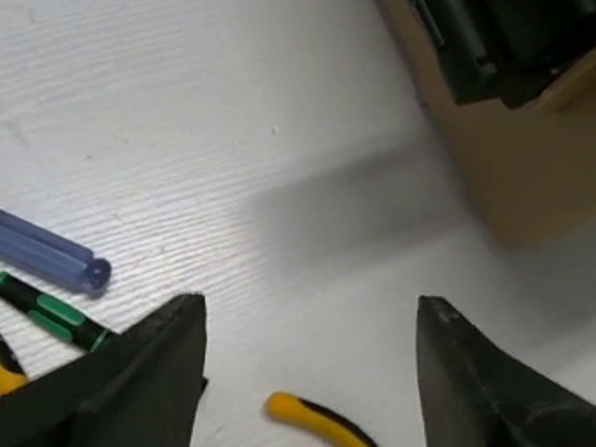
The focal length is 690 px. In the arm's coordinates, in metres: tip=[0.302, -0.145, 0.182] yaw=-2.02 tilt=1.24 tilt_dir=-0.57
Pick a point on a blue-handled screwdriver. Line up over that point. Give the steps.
Blue-handled screwdriver: at (13, 239)
Going straight down, the gripper lands at: (194, 393)
Error right in the picture: about -0.081 m
Error up in the picture: about 0.059 m
Picture right, in the arm's axes = (cos(yaw), sin(yaw)) = (cos(-2.02), sin(-2.02)) = (-0.434, -0.901)
Picture up, in the arm's axes = (-sin(yaw), cos(yaw)) = (0.901, -0.434)
Move = error right * picture right + error up * picture up = -0.081 * (-0.434, -0.901) + 0.059 * (0.901, -0.434) = (0.088, 0.047) m
Goal = tip + move = (0.302, -0.145) + (0.088, 0.047) = (0.390, -0.098) m
Distance to move = sqrt(0.088^2 + 0.047^2) = 0.100 m
Lined up to begin with (within 0.02 m)? 0.100 >= 0.02, so no
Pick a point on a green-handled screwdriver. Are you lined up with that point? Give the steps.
Green-handled screwdriver: at (48, 312)
Going straight down, the gripper lands at: (194, 393)
Error right in the picture: about -0.063 m
Error up in the picture: about 0.030 m
Picture right, in the arm's axes = (cos(yaw), sin(yaw)) = (cos(-2.02), sin(-2.02)) = (-0.434, -0.901)
Picture up, in the arm's axes = (-sin(yaw), cos(yaw)) = (0.901, -0.434)
Move = error right * picture right + error up * picture up = -0.063 * (-0.434, -0.901) + 0.030 * (0.901, -0.434) = (0.054, 0.044) m
Goal = tip + move = (0.302, -0.145) + (0.054, 0.044) = (0.356, -0.101) m
Distance to move = sqrt(0.054^2 + 0.044^2) = 0.070 m
Lined up (within 0.02 m)? 0.070 >= 0.02, so no
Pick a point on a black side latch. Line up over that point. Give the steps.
Black side latch: at (510, 23)
Going straight down, the gripper lands at: (194, 393)
Error right in the picture: about 0.081 m
Error up in the picture: about 0.113 m
Picture right, in the arm's axes = (cos(yaw), sin(yaw)) = (cos(-2.02), sin(-2.02)) = (-0.434, -0.901)
Picture up, in the arm's axes = (-sin(yaw), cos(yaw)) = (0.901, -0.434)
Move = error right * picture right + error up * picture up = 0.081 * (-0.434, -0.901) + 0.113 * (0.901, -0.434) = (0.067, -0.122) m
Goal = tip + move = (0.302, -0.145) + (0.067, -0.122) = (0.369, -0.267) m
Distance to move = sqrt(0.067^2 + (-0.122)^2) = 0.139 m
Lined up to begin with (within 0.02 m)? 0.139 >= 0.02, so no
